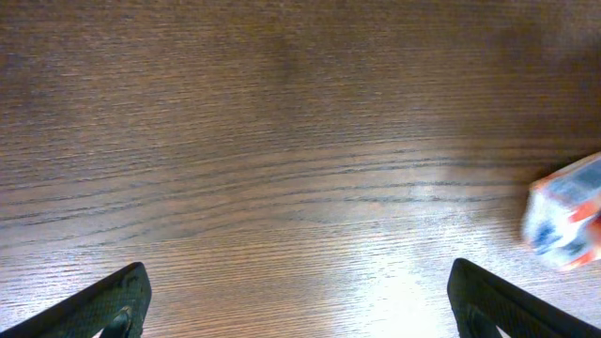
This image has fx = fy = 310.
the orange-and-white crinkled packet distance (gripper tips) (centimetres) = 18.0
